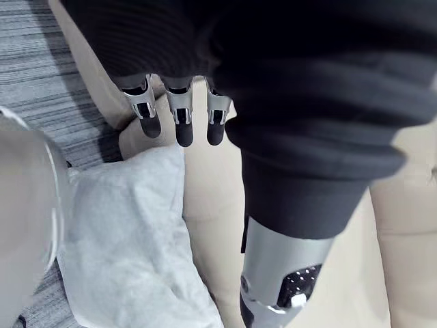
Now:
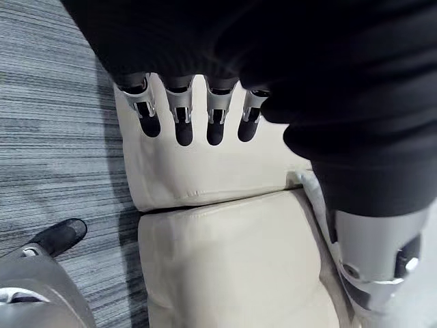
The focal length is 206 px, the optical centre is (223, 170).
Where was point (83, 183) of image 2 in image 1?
[45, 109]
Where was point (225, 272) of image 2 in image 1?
[214, 158]
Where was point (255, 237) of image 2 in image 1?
hidden
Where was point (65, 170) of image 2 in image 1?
[19, 97]
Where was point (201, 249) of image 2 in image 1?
hidden
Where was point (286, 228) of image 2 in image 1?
hidden
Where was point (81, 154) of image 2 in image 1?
[30, 76]
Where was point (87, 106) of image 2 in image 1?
[16, 14]
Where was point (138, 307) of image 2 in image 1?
hidden
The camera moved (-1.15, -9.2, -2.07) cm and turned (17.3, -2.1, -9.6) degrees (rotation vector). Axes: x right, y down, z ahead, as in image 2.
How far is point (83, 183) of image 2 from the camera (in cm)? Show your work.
Match in image 1: (45, 109)
Lens distortion: small
Corrected for the turn = (45, 109) rotated by (-17.3, 2.1, 9.6) degrees = (74, 148)
Parallax in y = 148 - 183 = -35 px
Pixels from centre = 148 - 170 = -22 px
Depth = (focal length × move down - pixels from centre × move ahead) / parallax = (206 × (-9.2) - (-22) × (-2.07)) / (-35) = (-1895.2 - 45.54) / (-35) = -1940.74 / (-35) = 55.4 cm
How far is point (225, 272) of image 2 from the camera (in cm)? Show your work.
Match in image 1: (214, 158)
Lens distortion: small
Corrected for the turn = (214, 158) rotated by (-17.3, 2.1, 9.6) degrees = (218, 220)
Parallax in y = 220 - 272 = -52 px
Pixels from centre = 220 - 170 = 50 px
Depth = (focal length × move down - pixels from centre × move ahead) / parallax = (206 × (-9.2) - 50 × (-2.07)) / (-52) = (-1895.2 - (-103.5)) / (-52) = -1791.7 / (-52) = 34.5 cm
